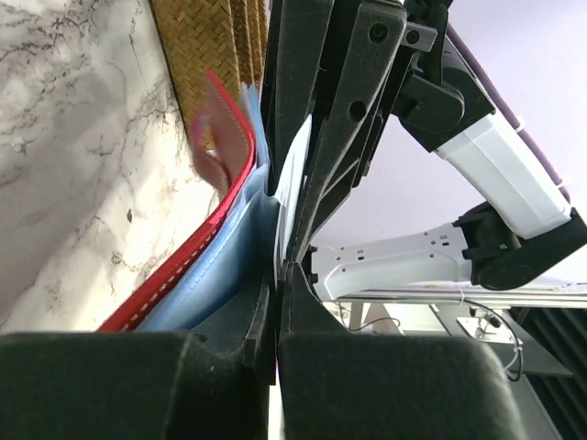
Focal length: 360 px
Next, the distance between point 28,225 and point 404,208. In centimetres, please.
Estimated: 73.3 centimetres.
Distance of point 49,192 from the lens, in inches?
It's about 6.8 inches away.
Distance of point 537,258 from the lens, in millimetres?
Roughly 384 millimetres from the viewpoint.
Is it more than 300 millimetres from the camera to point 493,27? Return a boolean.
true
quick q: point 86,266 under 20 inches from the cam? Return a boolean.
true
